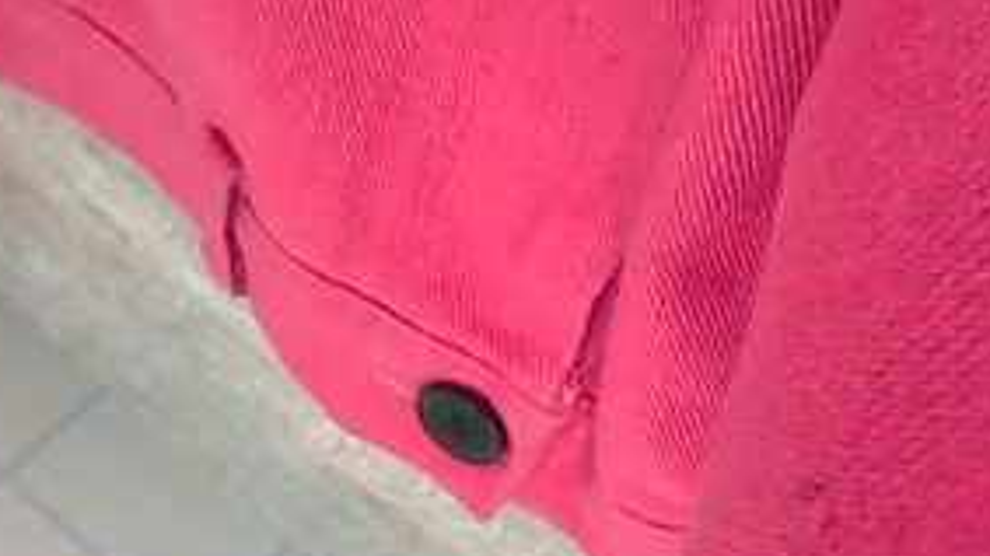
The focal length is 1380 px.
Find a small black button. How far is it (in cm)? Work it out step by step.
Location: (460, 421)
Opposite edges: (427, 387), (499, 458)
Apparent size = √((499 − 427)² + (458 − 387)²) = 101 px
Actual size ≈ 2.0 cm
Distance = focal length × actual size / apparent size = 1380 × 2.0 / 101 = 27.3 cm
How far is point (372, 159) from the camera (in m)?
0.24
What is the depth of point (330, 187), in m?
0.25
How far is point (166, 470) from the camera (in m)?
0.47
